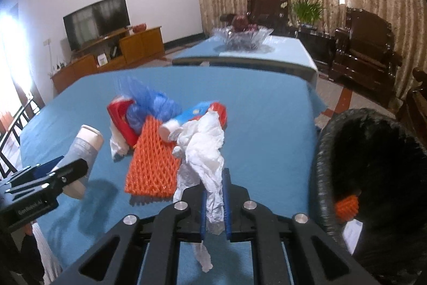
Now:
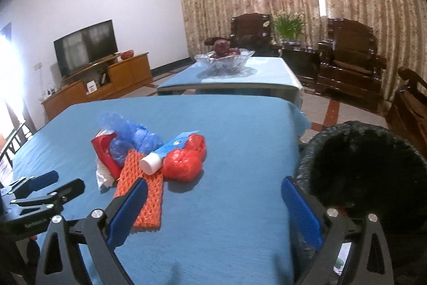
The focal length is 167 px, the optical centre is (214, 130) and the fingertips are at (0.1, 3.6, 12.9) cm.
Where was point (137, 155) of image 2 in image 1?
[156, 122]
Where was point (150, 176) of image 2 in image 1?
[168, 143]
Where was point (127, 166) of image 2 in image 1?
[144, 133]
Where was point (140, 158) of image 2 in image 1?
[158, 125]
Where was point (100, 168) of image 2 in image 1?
[115, 135]
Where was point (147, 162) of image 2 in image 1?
[166, 129]
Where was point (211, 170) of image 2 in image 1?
[232, 140]
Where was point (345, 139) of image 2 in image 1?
[361, 125]
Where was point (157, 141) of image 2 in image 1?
[176, 109]
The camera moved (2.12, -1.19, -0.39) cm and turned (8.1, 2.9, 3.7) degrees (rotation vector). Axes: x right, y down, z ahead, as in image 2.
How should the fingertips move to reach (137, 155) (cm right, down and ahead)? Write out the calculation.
Same point in image 1: (156, 122)
Lens distortion: small
Corrected for the turn = (156, 122) rotated by (-8.1, -2.9, -3.7) degrees = (146, 150)
Disparity in x = 146 - 137 = 9 px, too small to triangulate
Depth ≈ 24.6 cm
Right of the camera ≈ -12.4 cm
Down from the camera ≈ 4.0 cm
From the fingertips = (right, down, depth) - fingertips = (-12.4, 4.0, 24.6) - (0.1, 3.6, 12.9) = (-12.5, 0.4, 11.7) cm
Would closing now pinch that exact spot? no
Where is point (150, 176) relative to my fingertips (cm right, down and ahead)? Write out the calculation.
Same point in image 1: (168, 143)
Lens distortion: too large to triangulate
Depth ≈ 22.9 cm
Right of the camera ≈ -9.6 cm
Down from the camera ≈ 6.8 cm
From the fingertips = (right, down, depth) - fingertips = (-9.6, 6.8, 22.9) - (0.1, 3.6, 12.9) = (-9.7, 3.2, 10.0) cm
Would closing now pinch that exact spot? no
